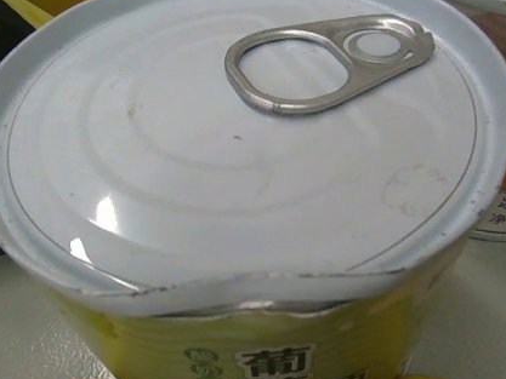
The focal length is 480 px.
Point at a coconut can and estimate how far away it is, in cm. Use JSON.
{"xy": [249, 254], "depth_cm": 5.1}
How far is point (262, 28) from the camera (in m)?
0.077
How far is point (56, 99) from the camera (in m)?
0.070
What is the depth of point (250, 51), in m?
0.074
